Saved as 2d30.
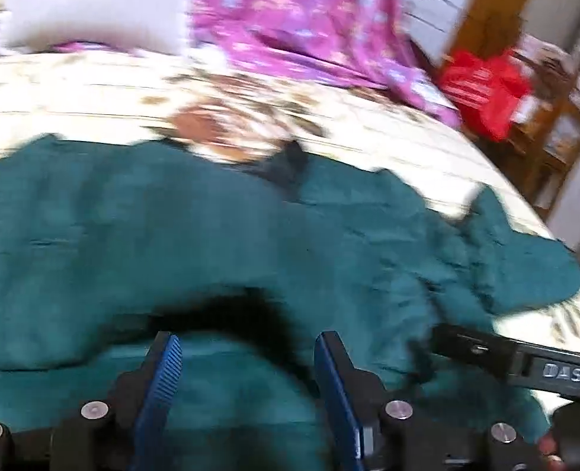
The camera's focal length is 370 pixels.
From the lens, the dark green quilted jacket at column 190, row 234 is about 206 millimeters away.
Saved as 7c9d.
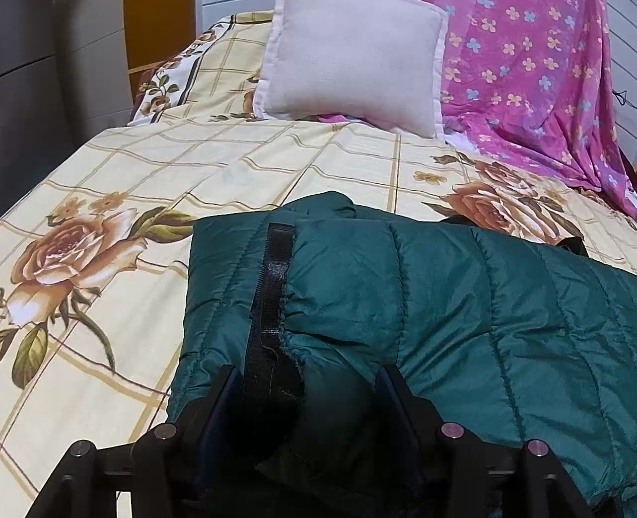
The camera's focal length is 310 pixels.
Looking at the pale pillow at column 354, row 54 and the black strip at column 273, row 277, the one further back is the pale pillow.
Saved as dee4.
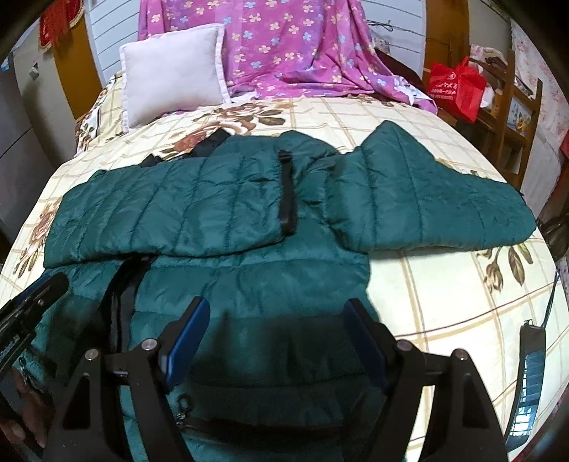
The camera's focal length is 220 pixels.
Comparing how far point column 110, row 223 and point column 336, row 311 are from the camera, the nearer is point column 336, row 311.
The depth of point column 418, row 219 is 156 millimeters.
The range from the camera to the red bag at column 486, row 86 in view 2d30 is 1114 millimeters.
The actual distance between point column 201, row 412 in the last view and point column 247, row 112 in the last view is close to 575 millimeters.
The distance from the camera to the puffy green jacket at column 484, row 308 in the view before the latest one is 116 millimeters.
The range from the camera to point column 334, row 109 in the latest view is 454 millimeters.
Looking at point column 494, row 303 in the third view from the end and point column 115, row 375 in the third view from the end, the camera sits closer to point column 115, row 375 in the third view from the end.
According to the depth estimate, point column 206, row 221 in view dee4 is 192 millimeters from the camera.
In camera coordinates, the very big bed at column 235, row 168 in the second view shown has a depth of 356 millimeters.
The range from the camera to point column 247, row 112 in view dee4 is 476 millimeters.
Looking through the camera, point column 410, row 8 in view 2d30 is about 1079 millimeters away.
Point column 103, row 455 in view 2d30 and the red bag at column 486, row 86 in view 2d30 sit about 1431 millimeters from each other.
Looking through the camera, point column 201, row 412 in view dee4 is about 103 millimeters away.
